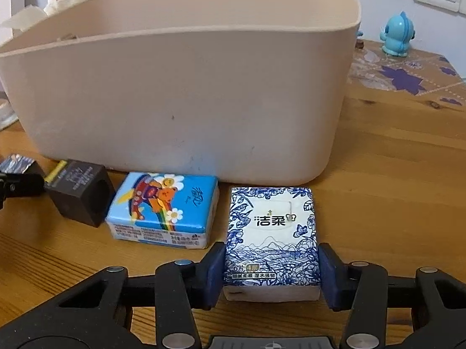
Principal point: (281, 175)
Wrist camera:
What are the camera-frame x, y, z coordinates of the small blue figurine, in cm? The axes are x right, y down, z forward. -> [18.4, -21.6, 41.1]
